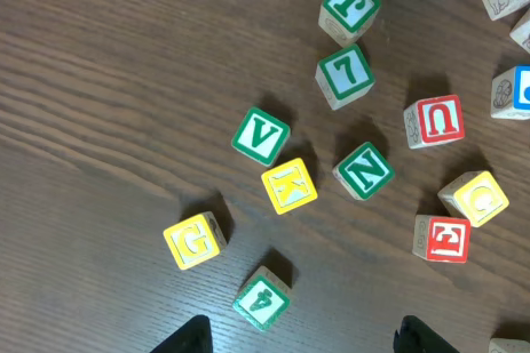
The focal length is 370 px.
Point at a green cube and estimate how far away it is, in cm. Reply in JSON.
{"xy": [346, 79], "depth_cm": 24.9}
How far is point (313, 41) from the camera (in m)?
0.277
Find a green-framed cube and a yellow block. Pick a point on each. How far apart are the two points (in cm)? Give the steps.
Green-framed cube: at (265, 131), depth ≈ 24.8 cm
Yellow block: at (287, 181), depth ≈ 25.0 cm
Offset across the image ≈ 3.6 cm
Depth offset = 25.0 − 24.8 = 0.2 cm
Straight-line distance = √(offset across the image² + depth offset²) = √(3.6² + 0.2²) = 3.6 cm
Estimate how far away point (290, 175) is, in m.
0.250
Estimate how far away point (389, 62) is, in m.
0.279
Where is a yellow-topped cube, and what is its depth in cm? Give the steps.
Pixel: (196, 239)
Edge pixels: (185, 219), (204, 259)
Size in the image = √((204 − 185)² + (259 − 219)²) = 44 px
Actual size ≈ 3.0 cm
Depth = focal length × actual size / size in the image = 370 × 3.0 / 44 = 25.2 cm
